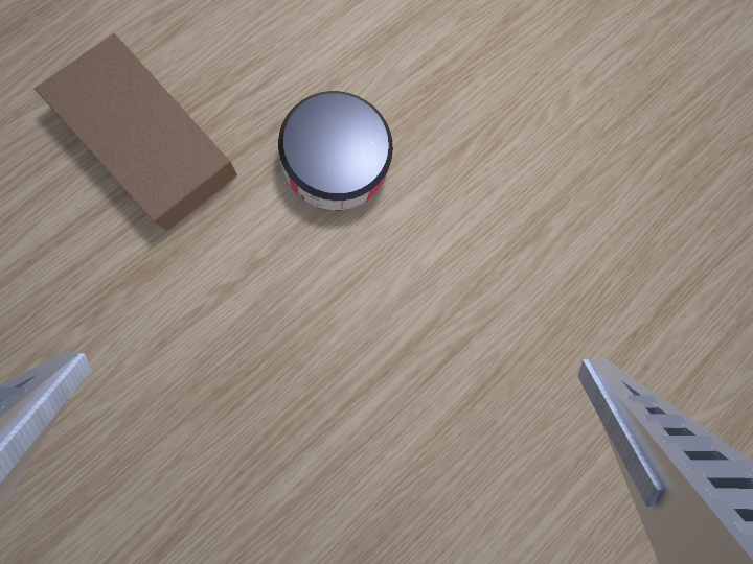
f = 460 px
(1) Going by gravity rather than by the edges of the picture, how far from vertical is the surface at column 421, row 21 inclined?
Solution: 90 degrees
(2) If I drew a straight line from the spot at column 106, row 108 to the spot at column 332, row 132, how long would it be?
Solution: 16.0 cm
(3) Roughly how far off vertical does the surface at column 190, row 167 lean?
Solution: 90 degrees
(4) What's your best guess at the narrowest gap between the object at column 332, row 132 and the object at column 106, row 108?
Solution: 3.5 cm
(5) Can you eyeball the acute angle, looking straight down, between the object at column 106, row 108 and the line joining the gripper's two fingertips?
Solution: 47 degrees
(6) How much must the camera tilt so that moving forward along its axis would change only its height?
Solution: 10 degrees
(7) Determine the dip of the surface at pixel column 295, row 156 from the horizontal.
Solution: 0 degrees
